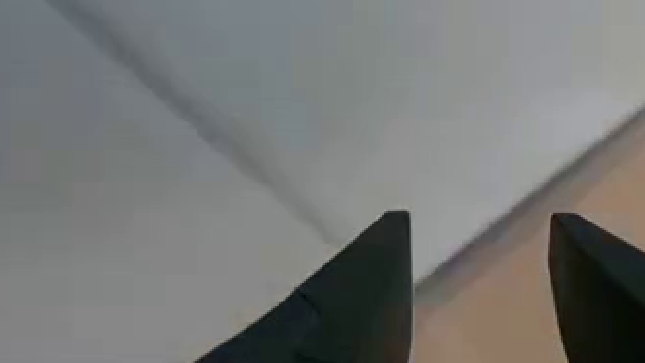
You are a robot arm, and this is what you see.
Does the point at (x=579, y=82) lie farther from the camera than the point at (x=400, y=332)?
Yes.
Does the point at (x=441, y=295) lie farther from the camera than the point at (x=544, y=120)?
Yes.
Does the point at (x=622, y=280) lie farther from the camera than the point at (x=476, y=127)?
No.
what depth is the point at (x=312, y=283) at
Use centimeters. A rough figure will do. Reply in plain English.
Depth: 8 centimetres.
